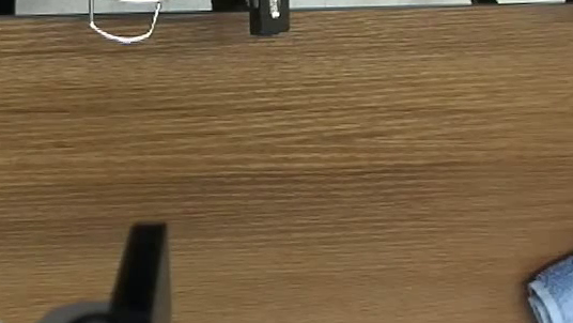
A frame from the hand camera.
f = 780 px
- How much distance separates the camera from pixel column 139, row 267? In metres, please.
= 0.135
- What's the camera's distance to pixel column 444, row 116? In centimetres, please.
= 54.8
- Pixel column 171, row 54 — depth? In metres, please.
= 0.496
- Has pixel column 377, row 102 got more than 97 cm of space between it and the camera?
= No.
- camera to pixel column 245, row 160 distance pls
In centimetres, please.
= 52.5
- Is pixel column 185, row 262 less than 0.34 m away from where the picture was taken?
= No.
